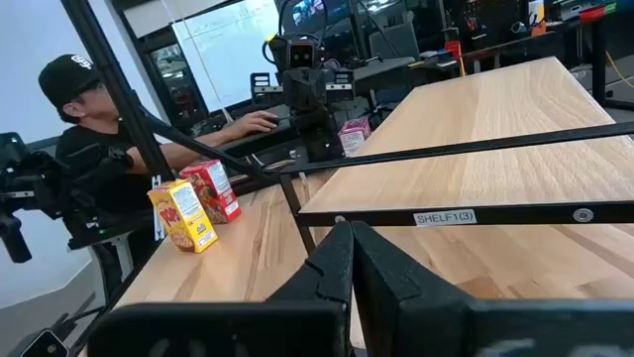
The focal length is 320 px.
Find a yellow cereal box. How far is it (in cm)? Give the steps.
Position in the image: (192, 236)
Edges: (166, 183), (200, 252)
Apparent size = √((200 - 166)² + (252 - 183)²) = 77 px
True size ≈ 13.1 cm
Depth = focal length · true size / apparent size = 320 · 13.1 / 77 = 54.4 cm
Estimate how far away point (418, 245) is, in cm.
40.2
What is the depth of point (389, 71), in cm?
111.0
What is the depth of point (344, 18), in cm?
112.8
